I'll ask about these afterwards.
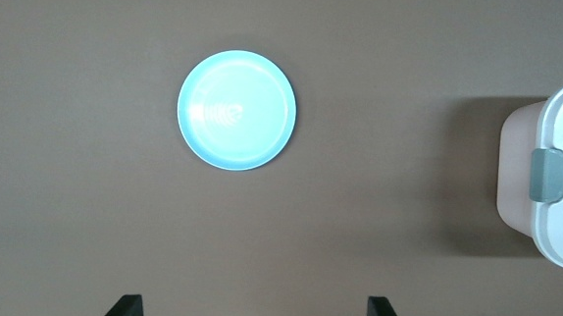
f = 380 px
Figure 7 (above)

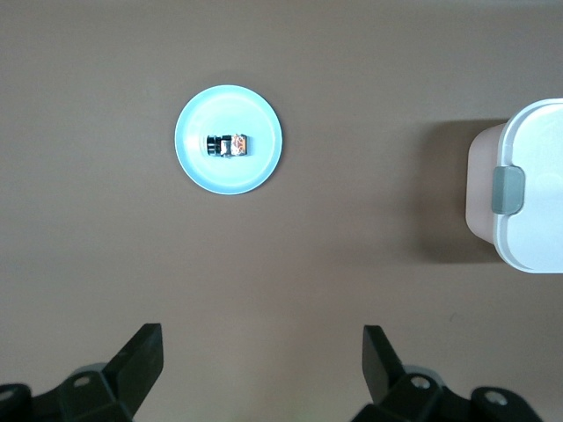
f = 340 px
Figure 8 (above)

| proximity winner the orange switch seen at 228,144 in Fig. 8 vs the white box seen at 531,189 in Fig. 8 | The white box |
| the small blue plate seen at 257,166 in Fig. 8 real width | 18.9 centimetres |
